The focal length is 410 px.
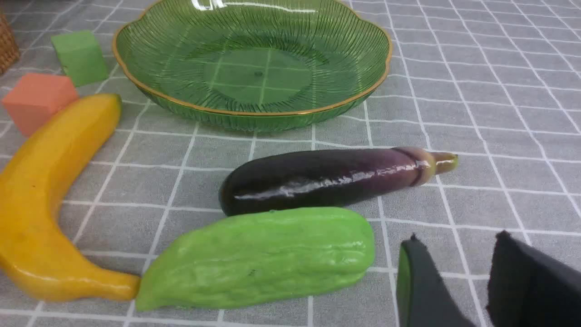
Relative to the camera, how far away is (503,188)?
30.8 cm

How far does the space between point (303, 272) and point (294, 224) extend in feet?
0.080

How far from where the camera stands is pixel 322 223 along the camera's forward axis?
0.216 metres

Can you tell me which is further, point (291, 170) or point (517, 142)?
point (517, 142)

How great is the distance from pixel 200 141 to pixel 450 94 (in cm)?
24.3

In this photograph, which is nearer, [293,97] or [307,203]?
[307,203]

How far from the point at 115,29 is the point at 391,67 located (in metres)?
0.304

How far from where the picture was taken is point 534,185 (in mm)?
313

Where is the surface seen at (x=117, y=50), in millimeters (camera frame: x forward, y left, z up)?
(329, 144, 96)

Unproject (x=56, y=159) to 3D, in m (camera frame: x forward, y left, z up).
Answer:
(0.256, 0.150, 0.007)

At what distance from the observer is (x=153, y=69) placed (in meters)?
0.382

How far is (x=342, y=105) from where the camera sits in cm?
31.6

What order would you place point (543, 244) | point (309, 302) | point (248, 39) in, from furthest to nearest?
point (248, 39) > point (543, 244) > point (309, 302)

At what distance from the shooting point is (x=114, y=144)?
0.320m

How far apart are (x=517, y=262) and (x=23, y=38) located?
1.634ft

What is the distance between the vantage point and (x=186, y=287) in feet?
0.646

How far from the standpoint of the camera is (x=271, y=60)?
43.0 centimetres

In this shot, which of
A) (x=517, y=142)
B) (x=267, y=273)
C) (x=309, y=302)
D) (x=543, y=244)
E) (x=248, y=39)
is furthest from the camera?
(x=248, y=39)

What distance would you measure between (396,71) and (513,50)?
6.28 inches

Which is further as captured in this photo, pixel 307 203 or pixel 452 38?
pixel 452 38

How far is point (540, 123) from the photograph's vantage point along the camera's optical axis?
37.4cm

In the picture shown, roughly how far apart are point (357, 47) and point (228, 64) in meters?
0.132

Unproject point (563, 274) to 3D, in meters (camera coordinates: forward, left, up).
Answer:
(0.091, -0.058, -0.023)
